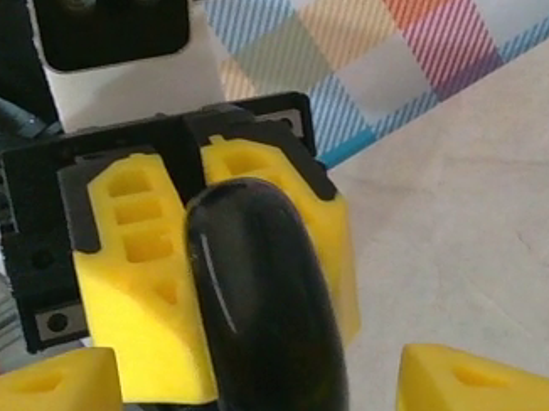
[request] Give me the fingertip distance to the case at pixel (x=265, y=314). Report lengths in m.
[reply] Looks like 0.011 metres.
